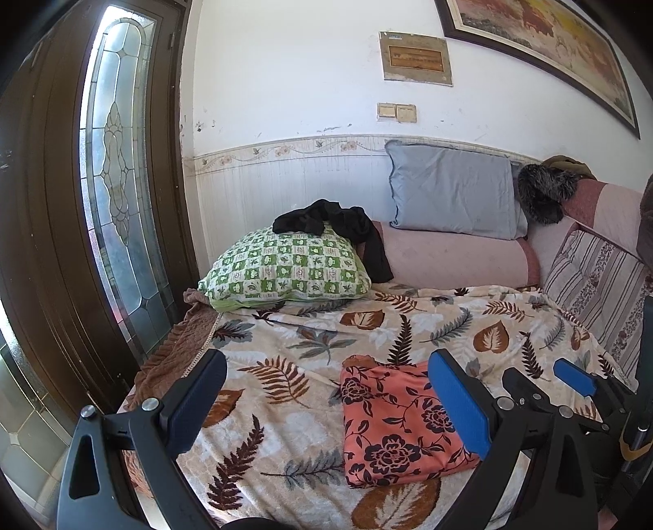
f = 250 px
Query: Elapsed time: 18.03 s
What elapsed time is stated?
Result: 18.03 s
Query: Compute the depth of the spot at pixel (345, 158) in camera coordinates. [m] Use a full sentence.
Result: The z-distance from the camera to the spot at pixel (345, 158) is 1.001 m.
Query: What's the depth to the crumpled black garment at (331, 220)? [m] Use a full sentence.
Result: In this image, the depth of the crumpled black garment at (331, 220) is roughly 0.877 m.
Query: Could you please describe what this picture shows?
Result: The picture shows a couch or bed covered with a leaf-patterned blanket, with pillows and fabric items on it, beside a dark-framed door with decorative glass, and black gripper parts in the foreground.
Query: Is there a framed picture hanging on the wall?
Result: Yes, a framed picture hangs on the wall.
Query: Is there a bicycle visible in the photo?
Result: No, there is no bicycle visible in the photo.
